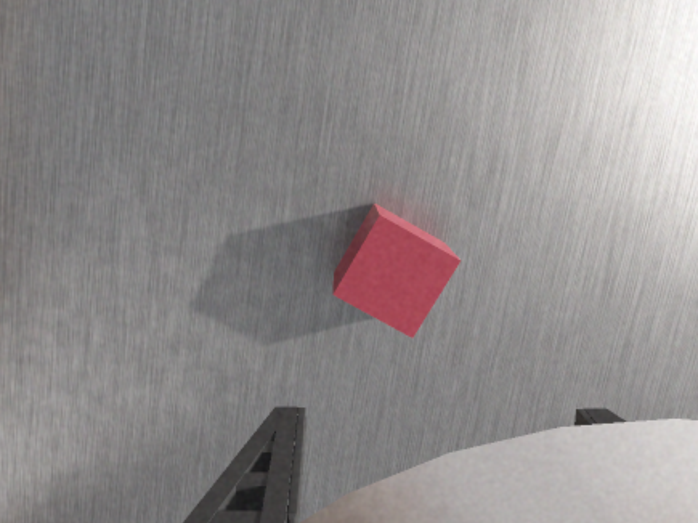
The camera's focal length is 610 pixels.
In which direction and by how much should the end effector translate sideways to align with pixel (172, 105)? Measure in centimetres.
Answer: Left by 8.3 cm
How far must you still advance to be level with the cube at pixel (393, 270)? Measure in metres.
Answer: 0.109 m
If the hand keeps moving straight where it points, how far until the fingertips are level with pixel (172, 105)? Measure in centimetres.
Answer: 14.6 cm
